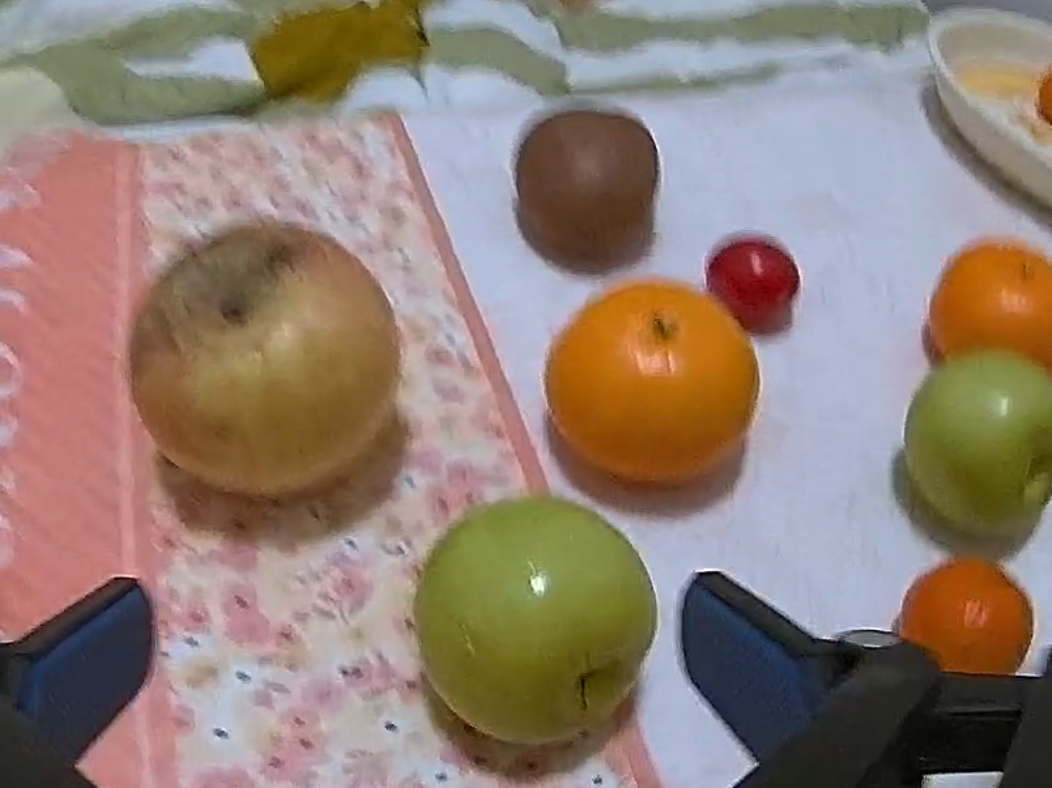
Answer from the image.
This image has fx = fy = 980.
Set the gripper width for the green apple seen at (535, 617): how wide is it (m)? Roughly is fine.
Approx. 0.05m.
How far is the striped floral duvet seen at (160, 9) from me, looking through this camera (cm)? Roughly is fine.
Approx. 83cm.
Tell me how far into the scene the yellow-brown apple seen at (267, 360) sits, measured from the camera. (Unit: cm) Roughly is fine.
Approx. 23cm.
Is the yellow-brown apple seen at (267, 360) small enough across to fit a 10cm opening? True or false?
True.
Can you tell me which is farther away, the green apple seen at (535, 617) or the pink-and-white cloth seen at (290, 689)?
The pink-and-white cloth.
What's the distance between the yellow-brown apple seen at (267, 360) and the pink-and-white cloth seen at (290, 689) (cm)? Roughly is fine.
Approx. 8cm.
